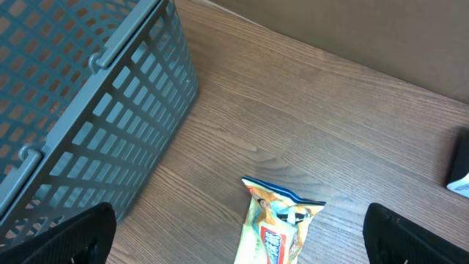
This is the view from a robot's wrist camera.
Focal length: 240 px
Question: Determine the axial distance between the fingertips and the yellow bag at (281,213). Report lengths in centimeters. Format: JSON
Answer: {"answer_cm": 19.4}

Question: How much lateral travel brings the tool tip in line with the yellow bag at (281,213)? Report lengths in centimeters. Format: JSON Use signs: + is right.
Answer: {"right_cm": 6.9}

